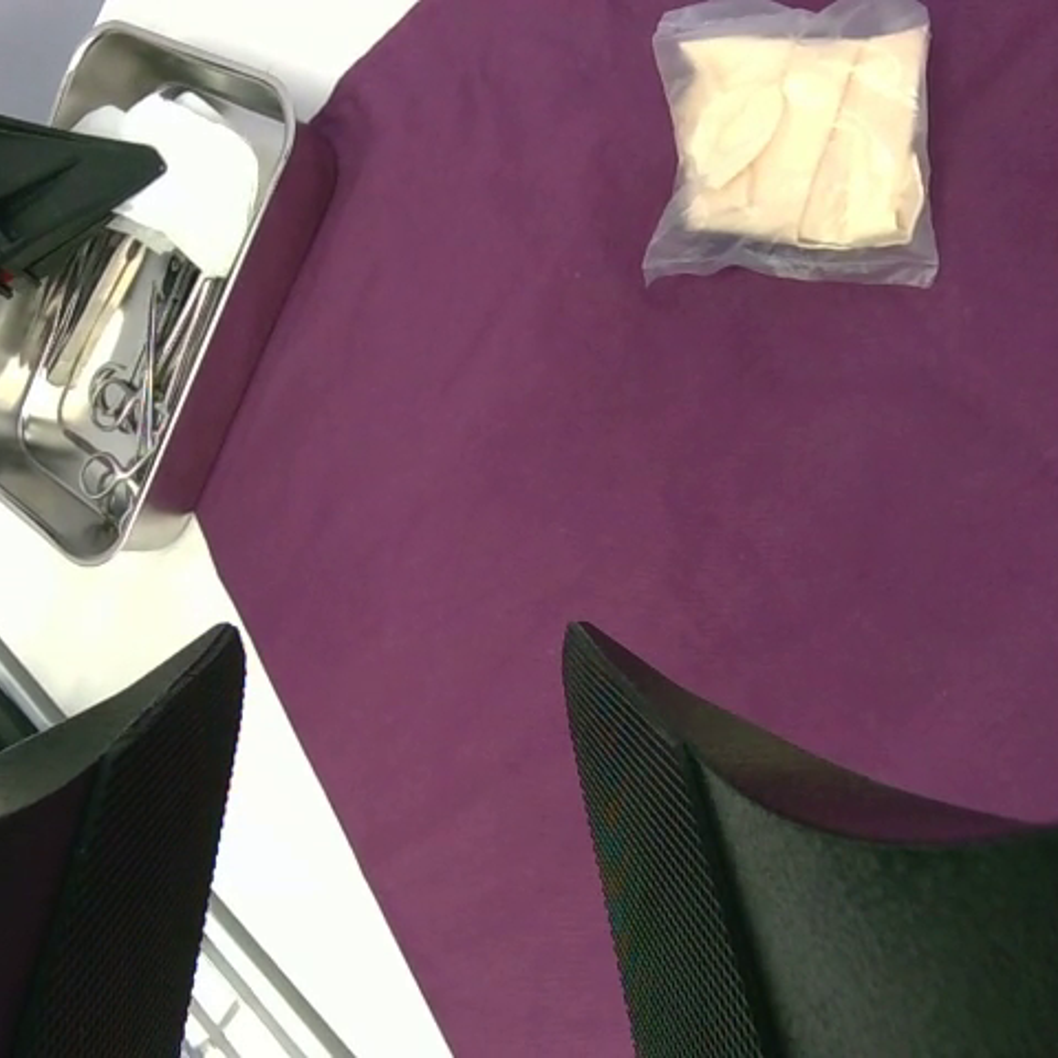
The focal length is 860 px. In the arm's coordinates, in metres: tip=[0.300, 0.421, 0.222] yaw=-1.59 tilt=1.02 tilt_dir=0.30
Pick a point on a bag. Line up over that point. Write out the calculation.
Bag: pixel (799, 109)
Where the gripper would land: (646, 612)
Error right in the image ~ 0.062 m
Error up in the image ~ 0.168 m
Image right, in the arm's axes = (cos(yaw), sin(yaw)) = (cos(-1.59), sin(-1.59)) = (-0.019, -1.000)
Image up, in the arm's axes = (-sin(yaw), cos(yaw)) = (1.000, -0.019)
Move = error right * image right + error up * image up = 0.062 * (-0.019, -1.000) + 0.168 * (1.000, -0.019) = (0.167, -0.065) m
New position = tip + move = (0.300, 0.421) + (0.167, -0.065) = (0.467, 0.356) m
Length of the move = sqrt(0.167**2 + (-0.065)**2) = 0.179 m
Lined up before the move (within 0.02 m)? 0.179 >= 0.02, so no
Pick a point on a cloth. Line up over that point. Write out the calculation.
Cloth: pixel (832, 497)
Where the gripper would land: (646, 612)
Error right in the image ~ 0.066 m
Error up in the image ~ 0.041 m
Image right, in the arm's axes = (cos(yaw), sin(yaw)) = (cos(-1.59), sin(-1.59)) = (-0.019, -1.000)
Image up, in the arm's axes = (-sin(yaw), cos(yaw)) = (1.000, -0.019)
Move = error right * image right + error up * image up = 0.066 * (-0.019, -1.000) + 0.041 * (1.000, -0.019) = (0.040, -0.067) m
New position = tip + move = (0.300, 0.421) + (0.040, -0.067) = (0.340, 0.354) m
Length of the move = sqrt(0.040**2 + (-0.067)**2) = 0.078 m
Lined up before the move (within 0.02 m)? 0.078 >= 0.02, so no
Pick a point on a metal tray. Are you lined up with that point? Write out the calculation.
Metal tray: pixel (9, 435)
Where the gripper would land: (646, 612)
Error right in the image ~ -0.346 m
Error up in the image ~ 0.095 m
Image right, in the arm's axes = (cos(yaw), sin(yaw)) = (cos(-1.59), sin(-1.59)) = (-0.019, -1.000)
Image up, in the arm's axes = (-sin(yaw), cos(yaw)) = (1.000, -0.019)
Move = error right * image right + error up * image up = -0.346 * (-0.019, -1.000) + 0.095 * (1.000, -0.019) = (0.102, 0.344) m
New position = tip + move = (0.300, 0.421) + (0.102, 0.344) = (0.402, 0.765) m
Length of the move = sqrt(0.102**2 + 0.344**2) = 0.359 m
Lined up (within 0.02 m)? 0.359 >= 0.02, so no
